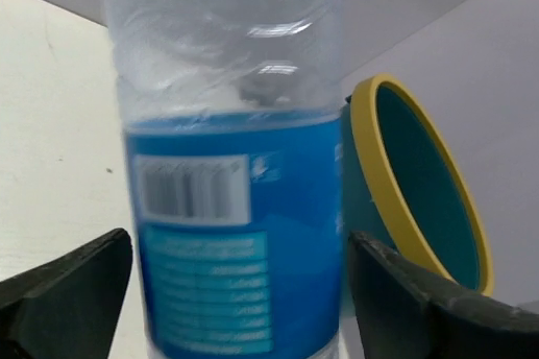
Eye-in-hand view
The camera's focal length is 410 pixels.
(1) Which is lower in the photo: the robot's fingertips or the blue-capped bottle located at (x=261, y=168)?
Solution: the robot's fingertips
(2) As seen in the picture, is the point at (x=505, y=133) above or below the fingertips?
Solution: above
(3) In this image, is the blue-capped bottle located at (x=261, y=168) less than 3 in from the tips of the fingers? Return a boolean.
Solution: true
